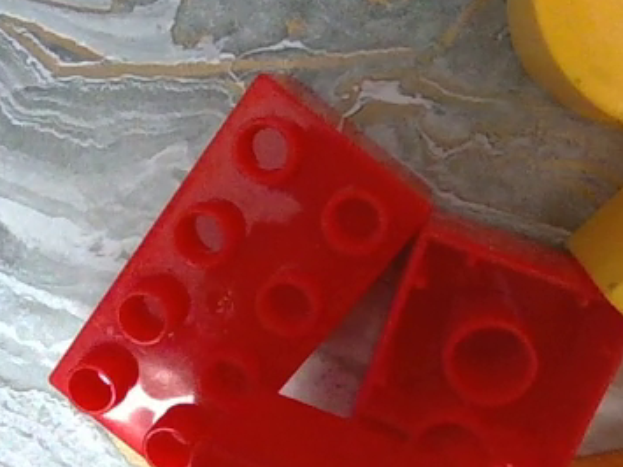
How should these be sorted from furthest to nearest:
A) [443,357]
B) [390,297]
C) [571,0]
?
[390,297]
[443,357]
[571,0]

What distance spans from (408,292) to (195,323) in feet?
0.110

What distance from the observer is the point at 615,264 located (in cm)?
9.0

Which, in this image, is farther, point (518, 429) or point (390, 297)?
point (390, 297)

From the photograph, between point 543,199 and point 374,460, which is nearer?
point 374,460

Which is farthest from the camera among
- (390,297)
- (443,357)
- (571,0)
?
(390,297)

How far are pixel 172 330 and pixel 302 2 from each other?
0.057m

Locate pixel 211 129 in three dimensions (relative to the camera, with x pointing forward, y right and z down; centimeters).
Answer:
(12.0, -1.7, -1.8)

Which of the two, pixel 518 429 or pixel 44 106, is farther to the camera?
pixel 44 106

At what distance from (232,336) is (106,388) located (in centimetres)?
2.4

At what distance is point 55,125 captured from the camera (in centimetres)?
12.5

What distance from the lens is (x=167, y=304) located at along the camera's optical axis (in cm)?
10.4

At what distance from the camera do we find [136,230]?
127mm

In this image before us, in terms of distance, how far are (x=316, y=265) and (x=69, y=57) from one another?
6.0cm

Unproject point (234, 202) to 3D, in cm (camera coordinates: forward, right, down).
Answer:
(10.2, -1.1, -0.4)

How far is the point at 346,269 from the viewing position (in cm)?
10.1

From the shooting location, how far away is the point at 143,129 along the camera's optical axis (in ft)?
0.401

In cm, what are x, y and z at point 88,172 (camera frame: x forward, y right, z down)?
(12.6, -4.1, -1.1)

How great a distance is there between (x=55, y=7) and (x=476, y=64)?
0.073 m

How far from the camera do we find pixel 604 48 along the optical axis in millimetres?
78

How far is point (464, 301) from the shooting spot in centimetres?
9.8

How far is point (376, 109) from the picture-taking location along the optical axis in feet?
0.376

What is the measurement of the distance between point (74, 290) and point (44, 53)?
44 mm
